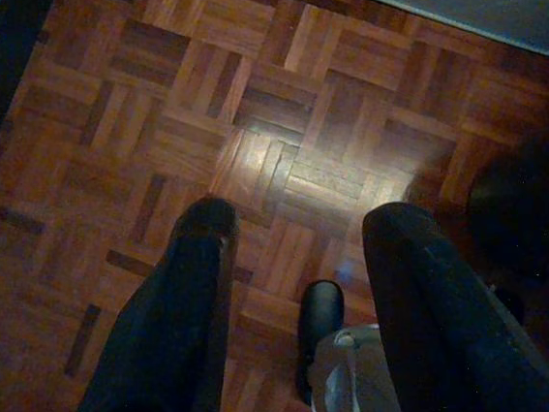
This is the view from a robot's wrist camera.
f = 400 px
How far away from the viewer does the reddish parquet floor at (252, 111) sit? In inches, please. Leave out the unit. 26.0
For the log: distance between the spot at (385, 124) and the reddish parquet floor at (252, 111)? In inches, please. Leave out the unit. 8.9
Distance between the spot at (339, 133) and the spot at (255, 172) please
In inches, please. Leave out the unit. 6.1
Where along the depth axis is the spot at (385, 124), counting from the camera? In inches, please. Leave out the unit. 25.7
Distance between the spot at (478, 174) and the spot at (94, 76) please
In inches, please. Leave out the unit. 26.5
